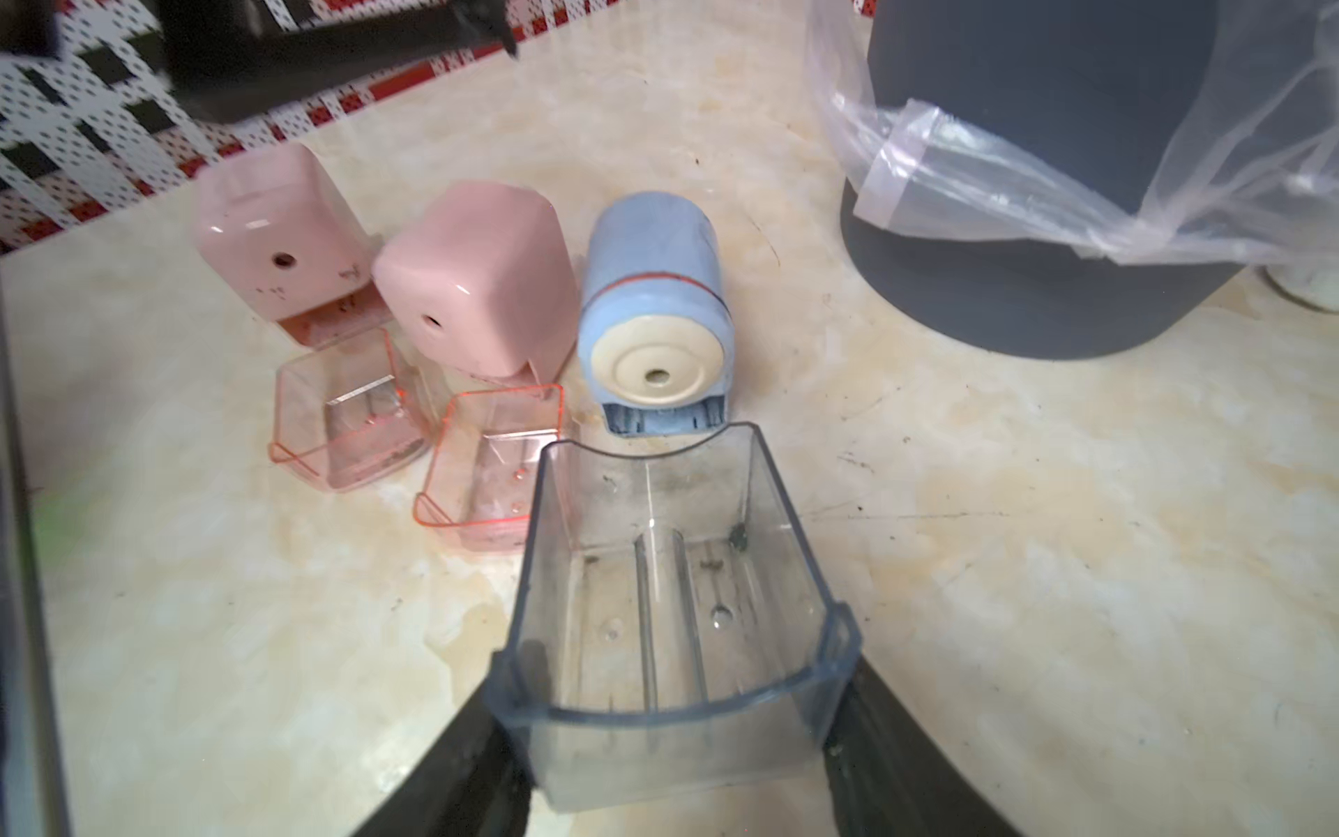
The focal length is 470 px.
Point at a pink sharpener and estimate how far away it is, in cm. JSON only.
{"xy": [476, 283], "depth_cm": 18.1}
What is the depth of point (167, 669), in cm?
18.3
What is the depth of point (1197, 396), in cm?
22.7
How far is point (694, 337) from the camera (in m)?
0.159
